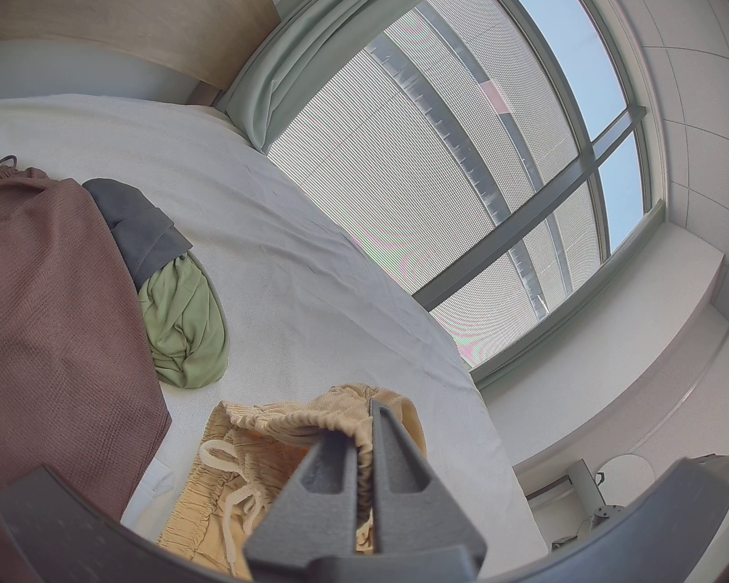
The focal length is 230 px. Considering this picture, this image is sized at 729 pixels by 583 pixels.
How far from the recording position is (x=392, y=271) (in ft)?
4.81

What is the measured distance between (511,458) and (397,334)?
1.72m

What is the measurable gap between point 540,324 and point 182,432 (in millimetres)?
2225

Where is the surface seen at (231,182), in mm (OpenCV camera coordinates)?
(-324, -263, 481)

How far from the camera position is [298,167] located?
1.01m

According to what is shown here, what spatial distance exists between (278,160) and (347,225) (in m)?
0.49

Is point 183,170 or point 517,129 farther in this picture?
point 517,129

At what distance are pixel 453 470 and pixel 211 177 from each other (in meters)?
0.87

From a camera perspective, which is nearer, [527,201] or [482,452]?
[482,452]

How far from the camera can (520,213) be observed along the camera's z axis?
4.289ft

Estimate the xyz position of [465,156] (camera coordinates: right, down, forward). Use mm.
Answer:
(561, -740, 1103)

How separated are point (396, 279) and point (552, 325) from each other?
143.1 centimetres

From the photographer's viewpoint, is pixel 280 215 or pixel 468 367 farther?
pixel 468 367

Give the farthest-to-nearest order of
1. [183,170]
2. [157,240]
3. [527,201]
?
1. [527,201]
2. [183,170]
3. [157,240]

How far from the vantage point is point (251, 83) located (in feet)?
2.09

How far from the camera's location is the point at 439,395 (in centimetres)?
69.6

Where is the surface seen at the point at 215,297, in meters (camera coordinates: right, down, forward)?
(-0.179, 0.008, 0.248)

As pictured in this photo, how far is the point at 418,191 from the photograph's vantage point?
1189 mm

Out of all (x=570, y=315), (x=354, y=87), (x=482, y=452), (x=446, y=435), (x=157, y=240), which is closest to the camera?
(x=157, y=240)

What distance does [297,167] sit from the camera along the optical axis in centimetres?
100.9

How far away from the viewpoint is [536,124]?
1.01m

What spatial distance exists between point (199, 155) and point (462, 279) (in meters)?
1.45

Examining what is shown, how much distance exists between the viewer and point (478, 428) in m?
0.79
